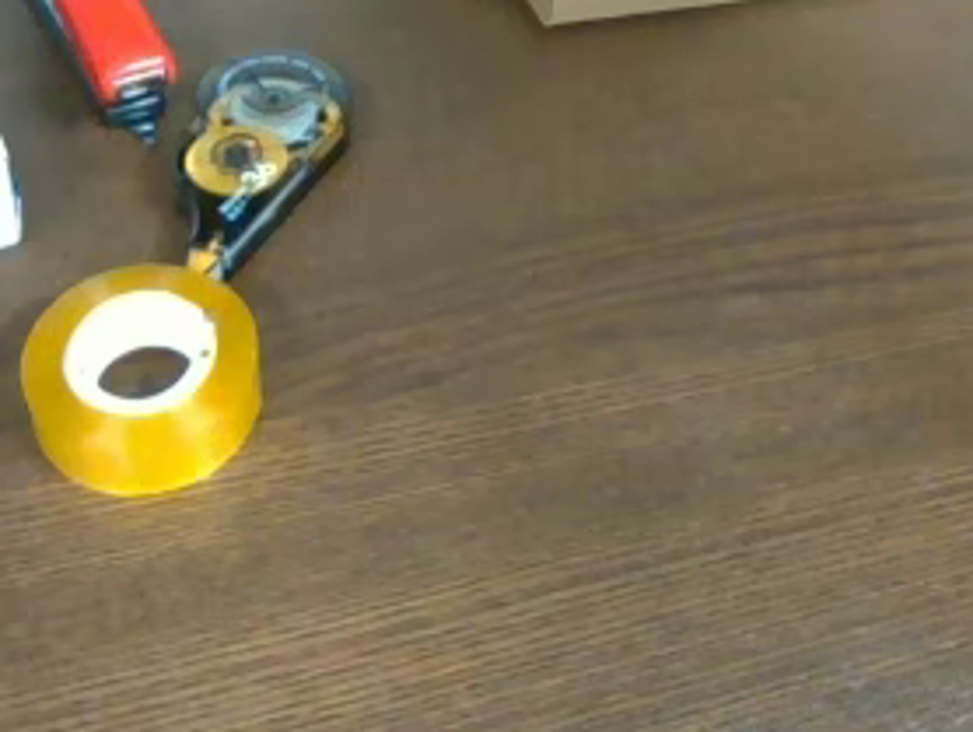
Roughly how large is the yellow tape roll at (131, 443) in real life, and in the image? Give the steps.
Real size ≈ 5.1 cm
Edge pixels: (26, 388), (256, 373)
Size in the image = √((256 − 26)² + (388 − 373)²) = 230 px
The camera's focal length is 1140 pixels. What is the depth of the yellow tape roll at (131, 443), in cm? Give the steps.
Distance from the camera = focal length × real size ÷ size in the image = 1140 × 5.1 ÷ 230 = 25.3 cm
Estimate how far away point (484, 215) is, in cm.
33.6
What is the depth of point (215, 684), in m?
0.23
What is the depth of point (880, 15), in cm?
43.5
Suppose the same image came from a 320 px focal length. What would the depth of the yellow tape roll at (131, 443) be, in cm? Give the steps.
Distance from the camera = focal length × real size ÷ size in the image = 320 × 5.1 ÷ 230 = 7.1 cm
